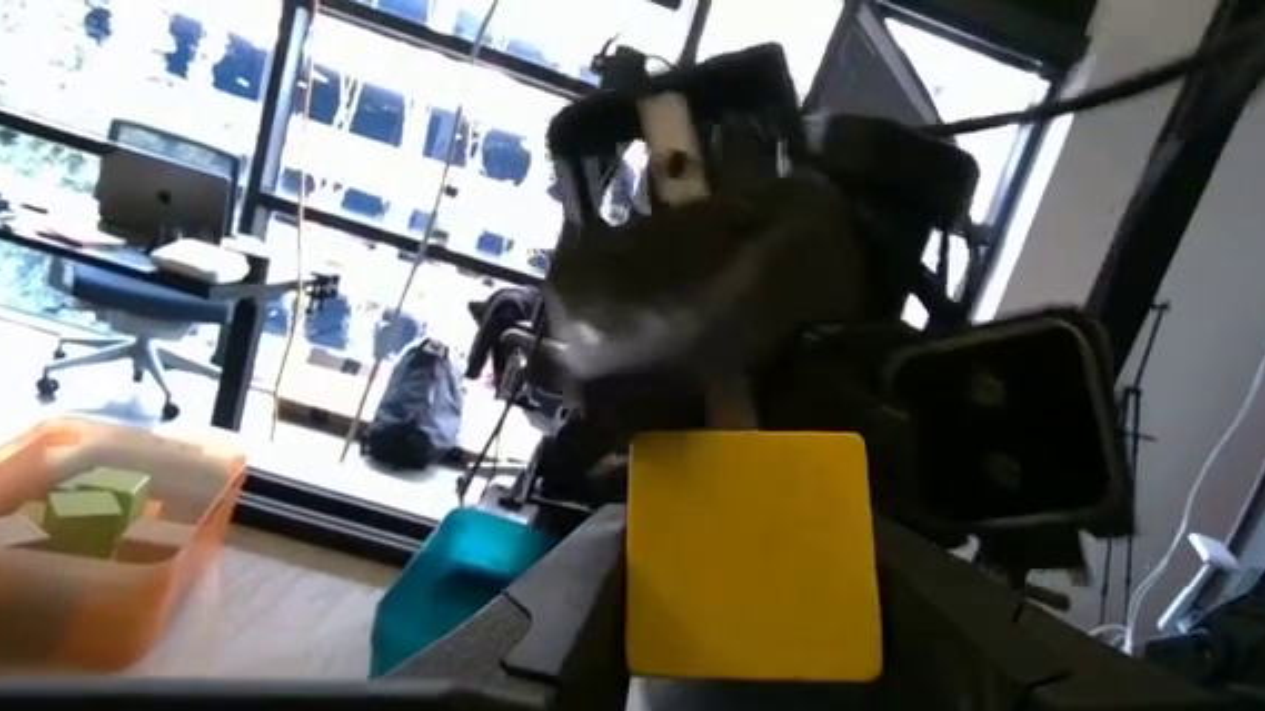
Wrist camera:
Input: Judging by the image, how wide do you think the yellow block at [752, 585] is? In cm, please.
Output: 2.9 cm
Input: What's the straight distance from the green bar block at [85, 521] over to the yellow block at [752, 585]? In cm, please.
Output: 46.0 cm
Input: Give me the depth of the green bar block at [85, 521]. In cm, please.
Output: 40.0 cm
